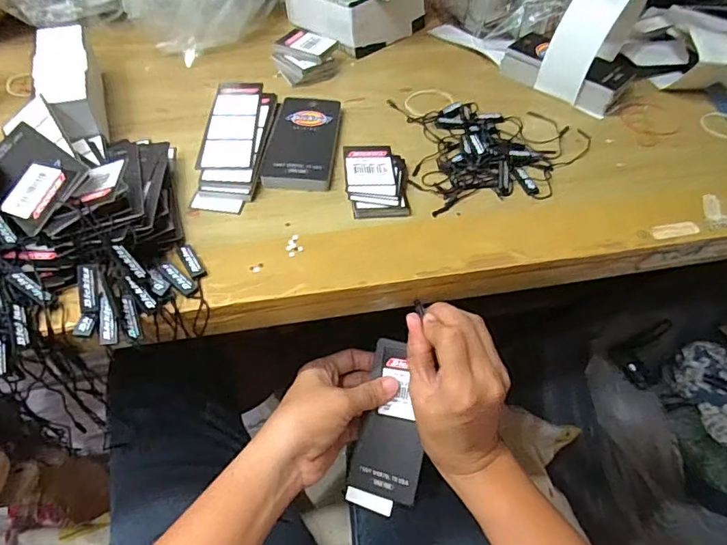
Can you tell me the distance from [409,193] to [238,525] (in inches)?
9.69

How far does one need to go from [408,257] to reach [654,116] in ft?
0.97

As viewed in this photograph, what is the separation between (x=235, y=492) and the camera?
29.0 cm

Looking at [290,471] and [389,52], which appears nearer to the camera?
[290,471]

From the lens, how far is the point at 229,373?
0.55 m

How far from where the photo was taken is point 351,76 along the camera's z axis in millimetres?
479

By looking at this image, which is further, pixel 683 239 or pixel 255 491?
pixel 683 239

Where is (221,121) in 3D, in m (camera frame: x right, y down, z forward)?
(-0.113, -0.119, 0.398)

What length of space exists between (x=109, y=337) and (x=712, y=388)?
876 millimetres

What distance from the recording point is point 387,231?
34.8 cm

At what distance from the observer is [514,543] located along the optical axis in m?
0.31

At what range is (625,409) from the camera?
760 mm

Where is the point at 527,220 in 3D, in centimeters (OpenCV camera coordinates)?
(11.8, -3.7, 36.2)

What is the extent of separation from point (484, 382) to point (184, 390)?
0.31 m

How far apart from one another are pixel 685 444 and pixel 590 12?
2.109 ft

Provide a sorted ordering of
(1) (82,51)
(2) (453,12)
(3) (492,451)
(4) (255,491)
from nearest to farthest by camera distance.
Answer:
(4) (255,491), (3) (492,451), (1) (82,51), (2) (453,12)

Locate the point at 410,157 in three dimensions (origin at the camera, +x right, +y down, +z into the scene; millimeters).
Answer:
(37, -92, 401)

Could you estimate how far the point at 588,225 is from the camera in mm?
365

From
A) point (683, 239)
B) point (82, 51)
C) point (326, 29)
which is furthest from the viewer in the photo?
point (326, 29)

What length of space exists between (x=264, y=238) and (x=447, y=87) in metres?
0.25

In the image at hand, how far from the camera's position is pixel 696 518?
0.69 meters

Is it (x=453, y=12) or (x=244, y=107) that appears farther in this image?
(x=453, y=12)

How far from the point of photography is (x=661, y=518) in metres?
0.69
